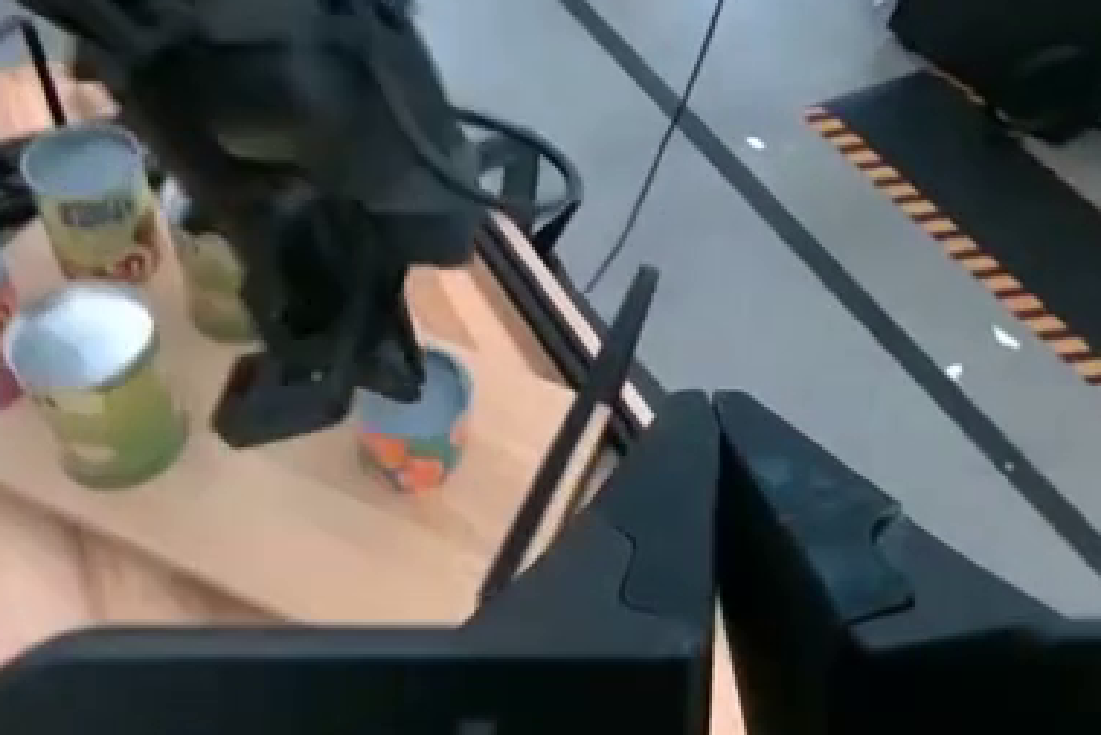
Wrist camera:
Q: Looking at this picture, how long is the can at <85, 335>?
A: 11 cm
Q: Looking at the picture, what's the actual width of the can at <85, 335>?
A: 6 cm
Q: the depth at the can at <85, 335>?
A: 47 cm
